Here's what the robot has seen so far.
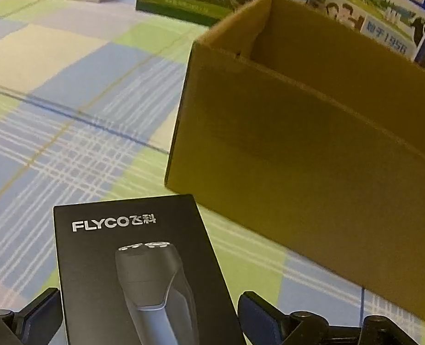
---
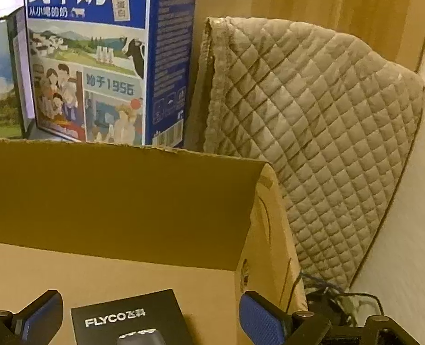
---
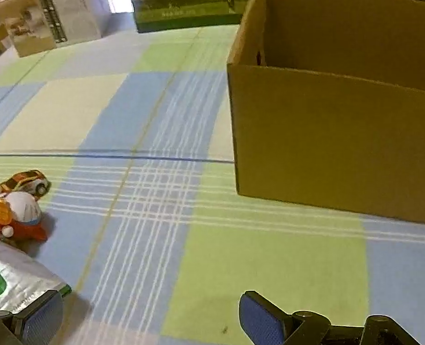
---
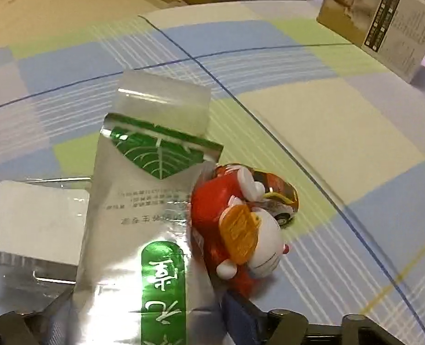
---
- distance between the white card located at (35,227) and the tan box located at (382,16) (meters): 0.512
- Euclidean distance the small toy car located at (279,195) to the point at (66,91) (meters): 0.202
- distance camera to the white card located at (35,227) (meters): 0.151
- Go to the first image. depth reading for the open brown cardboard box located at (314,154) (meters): 0.205
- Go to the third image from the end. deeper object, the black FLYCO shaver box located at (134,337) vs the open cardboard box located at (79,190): open cardboard box
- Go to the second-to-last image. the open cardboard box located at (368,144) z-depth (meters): 0.225
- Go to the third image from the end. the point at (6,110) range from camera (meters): 0.416
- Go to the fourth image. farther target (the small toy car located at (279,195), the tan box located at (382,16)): tan box
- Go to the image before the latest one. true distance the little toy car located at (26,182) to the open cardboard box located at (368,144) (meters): 0.306
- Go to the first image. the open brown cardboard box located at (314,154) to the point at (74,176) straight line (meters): 0.181
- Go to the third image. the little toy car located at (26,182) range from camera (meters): 0.308
